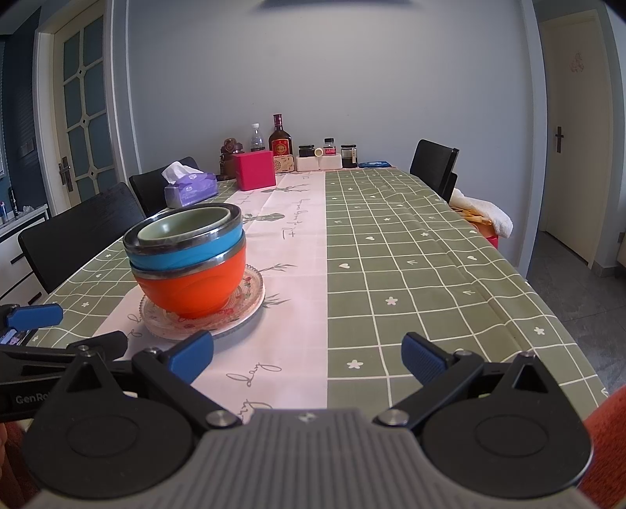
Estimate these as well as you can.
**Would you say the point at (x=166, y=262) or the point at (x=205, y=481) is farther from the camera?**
the point at (x=166, y=262)

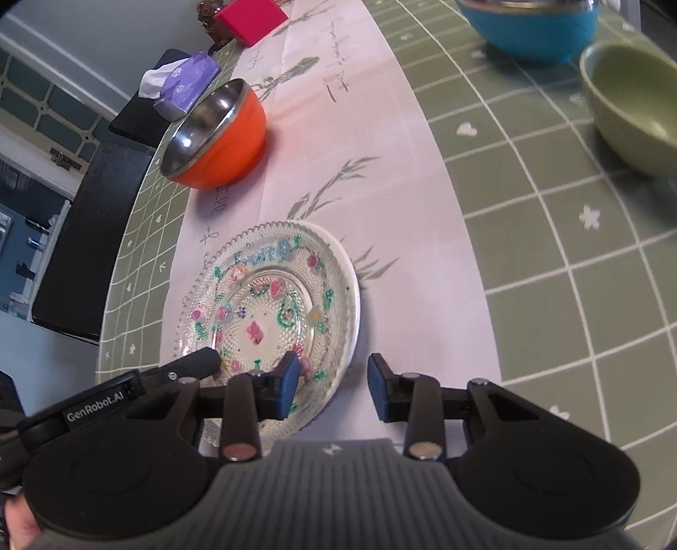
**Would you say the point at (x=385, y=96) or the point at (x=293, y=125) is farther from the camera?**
the point at (x=293, y=125)

